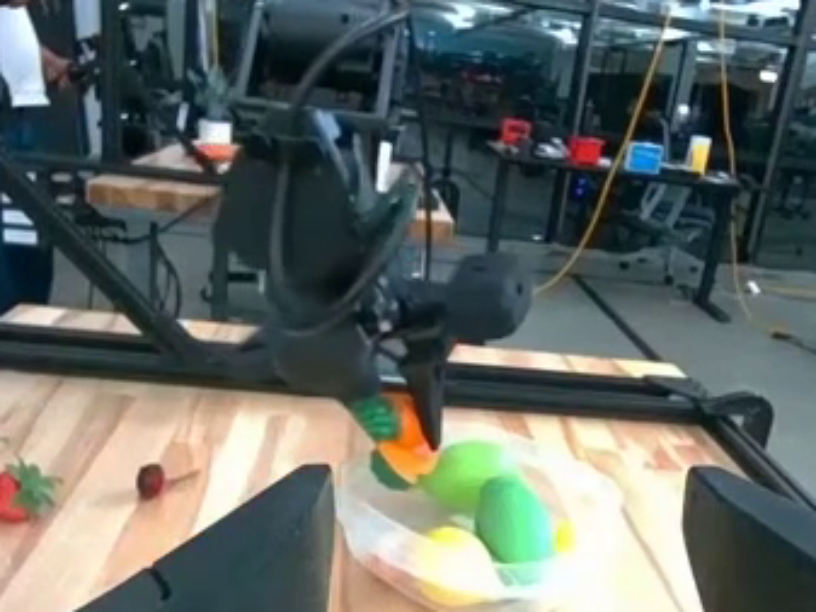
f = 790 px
side shift to align with the small green toy melon near column 473, row 463 - 0.2 cm left
the small green toy melon near column 473, row 463 ahead of fingertips along the gripper's pointing direction - 38.2 cm
